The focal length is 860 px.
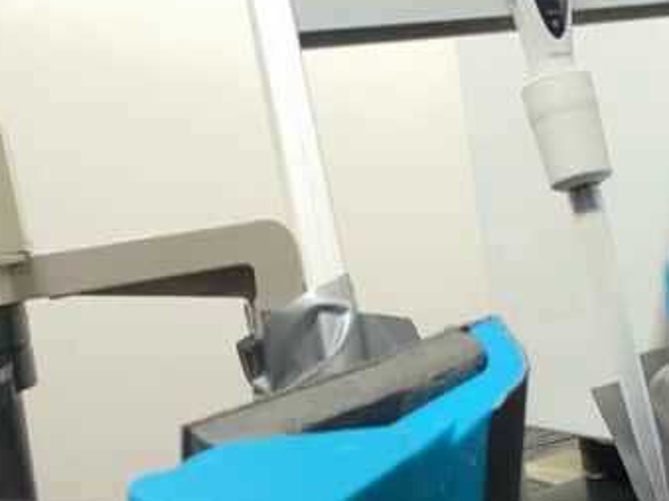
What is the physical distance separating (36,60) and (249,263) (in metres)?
0.843

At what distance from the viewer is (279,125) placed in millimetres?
424

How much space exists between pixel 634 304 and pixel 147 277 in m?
0.383

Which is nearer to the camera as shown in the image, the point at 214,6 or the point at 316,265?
the point at 316,265

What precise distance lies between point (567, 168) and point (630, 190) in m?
0.227

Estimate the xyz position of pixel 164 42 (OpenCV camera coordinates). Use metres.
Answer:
(-0.224, -0.277, 1.160)

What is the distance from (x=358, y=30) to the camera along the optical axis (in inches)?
18.53

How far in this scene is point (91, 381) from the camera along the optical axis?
116.2 centimetres

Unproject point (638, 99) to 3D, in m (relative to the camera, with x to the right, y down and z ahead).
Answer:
(0.215, -0.107, 0.596)

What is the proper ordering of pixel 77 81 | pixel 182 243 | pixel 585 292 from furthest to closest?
1. pixel 77 81
2. pixel 585 292
3. pixel 182 243

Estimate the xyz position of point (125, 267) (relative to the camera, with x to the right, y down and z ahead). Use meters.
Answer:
(-0.090, 0.007, 0.382)

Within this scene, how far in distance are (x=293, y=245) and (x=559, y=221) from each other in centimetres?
34.5

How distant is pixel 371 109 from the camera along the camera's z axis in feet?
3.979

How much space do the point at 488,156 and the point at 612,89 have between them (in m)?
0.156

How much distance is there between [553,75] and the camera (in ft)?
1.394

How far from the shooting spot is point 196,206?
116.1cm

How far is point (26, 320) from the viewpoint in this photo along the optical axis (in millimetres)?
390

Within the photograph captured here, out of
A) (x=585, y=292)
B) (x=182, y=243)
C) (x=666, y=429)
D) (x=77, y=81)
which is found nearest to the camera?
(x=182, y=243)

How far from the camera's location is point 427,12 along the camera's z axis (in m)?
0.476

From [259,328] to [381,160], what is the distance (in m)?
0.821

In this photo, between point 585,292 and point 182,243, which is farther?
point 585,292

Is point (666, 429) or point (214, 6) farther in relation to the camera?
point (214, 6)

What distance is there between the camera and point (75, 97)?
113.6 cm
